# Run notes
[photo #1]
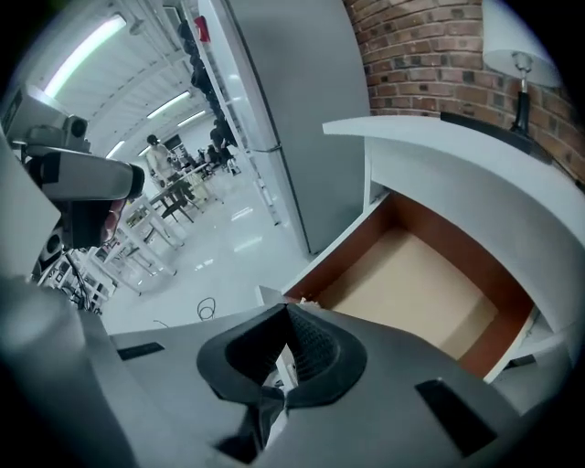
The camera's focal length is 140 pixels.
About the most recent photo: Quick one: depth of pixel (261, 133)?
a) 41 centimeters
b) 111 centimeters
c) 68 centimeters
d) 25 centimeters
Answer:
a
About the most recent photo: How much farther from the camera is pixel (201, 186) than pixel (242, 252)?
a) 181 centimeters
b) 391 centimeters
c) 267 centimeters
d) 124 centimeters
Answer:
d
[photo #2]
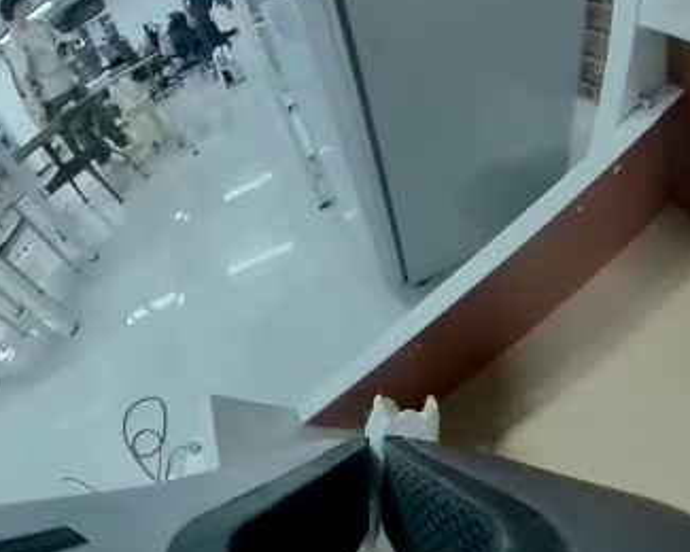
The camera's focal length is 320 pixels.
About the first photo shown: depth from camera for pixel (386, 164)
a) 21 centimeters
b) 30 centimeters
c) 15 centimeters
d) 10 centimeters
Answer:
c
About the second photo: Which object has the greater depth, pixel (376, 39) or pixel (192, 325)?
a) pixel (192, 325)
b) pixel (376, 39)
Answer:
a
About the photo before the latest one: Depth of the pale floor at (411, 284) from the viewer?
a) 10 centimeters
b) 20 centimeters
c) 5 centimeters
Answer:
b
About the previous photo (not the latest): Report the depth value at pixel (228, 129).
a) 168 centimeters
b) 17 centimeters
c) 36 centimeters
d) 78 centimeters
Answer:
d
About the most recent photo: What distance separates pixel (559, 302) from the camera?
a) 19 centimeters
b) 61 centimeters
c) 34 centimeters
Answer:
a
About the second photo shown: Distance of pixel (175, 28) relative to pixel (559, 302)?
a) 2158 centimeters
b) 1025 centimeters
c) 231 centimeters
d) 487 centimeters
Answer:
d
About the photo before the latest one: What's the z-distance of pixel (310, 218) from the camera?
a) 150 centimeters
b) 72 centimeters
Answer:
b
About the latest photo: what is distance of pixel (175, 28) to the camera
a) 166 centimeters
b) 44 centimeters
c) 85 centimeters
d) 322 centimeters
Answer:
d
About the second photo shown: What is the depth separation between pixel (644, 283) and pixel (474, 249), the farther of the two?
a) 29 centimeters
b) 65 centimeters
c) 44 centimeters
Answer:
b
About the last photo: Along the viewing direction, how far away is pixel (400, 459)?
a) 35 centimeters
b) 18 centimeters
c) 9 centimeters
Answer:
c
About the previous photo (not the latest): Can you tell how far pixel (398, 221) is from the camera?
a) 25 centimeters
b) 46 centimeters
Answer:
a
